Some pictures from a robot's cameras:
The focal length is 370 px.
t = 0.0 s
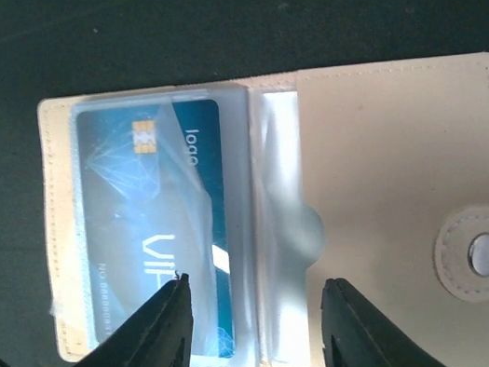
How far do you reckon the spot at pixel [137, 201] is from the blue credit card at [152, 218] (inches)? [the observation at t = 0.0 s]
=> 0.3 in
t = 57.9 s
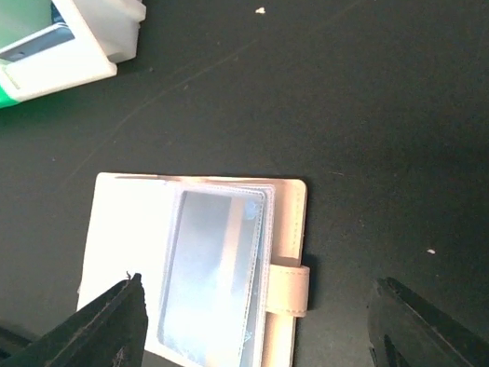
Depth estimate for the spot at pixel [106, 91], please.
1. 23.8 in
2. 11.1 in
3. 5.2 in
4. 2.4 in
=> 2
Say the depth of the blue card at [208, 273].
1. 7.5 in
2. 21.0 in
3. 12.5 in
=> 1
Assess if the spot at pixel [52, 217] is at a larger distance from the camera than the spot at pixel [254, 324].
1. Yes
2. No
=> 1
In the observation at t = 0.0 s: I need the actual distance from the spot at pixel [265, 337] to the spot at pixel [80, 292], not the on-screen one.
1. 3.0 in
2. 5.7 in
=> 1
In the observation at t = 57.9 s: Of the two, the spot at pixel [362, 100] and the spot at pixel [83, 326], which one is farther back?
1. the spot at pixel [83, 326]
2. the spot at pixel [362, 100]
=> 2
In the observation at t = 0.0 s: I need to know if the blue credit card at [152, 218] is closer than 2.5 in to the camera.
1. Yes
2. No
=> 2
